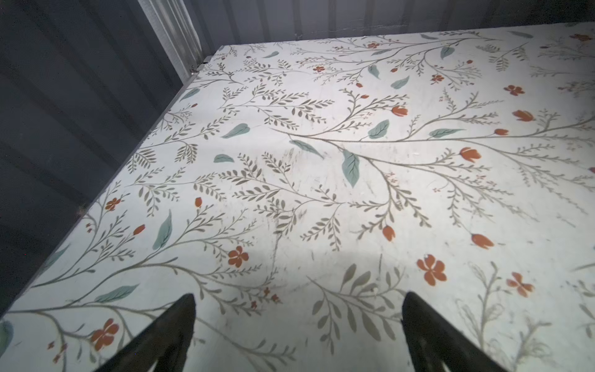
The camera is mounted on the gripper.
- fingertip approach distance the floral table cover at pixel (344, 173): 0.103 metres.
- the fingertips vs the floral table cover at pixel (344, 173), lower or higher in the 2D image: Lower.
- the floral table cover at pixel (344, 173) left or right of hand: Right.
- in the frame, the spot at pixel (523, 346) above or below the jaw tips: Below.
